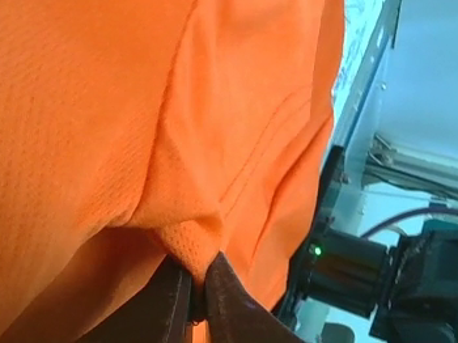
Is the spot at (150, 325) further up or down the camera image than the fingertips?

Down.

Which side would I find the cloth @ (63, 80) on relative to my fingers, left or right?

Left.

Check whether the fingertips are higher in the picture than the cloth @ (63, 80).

No.

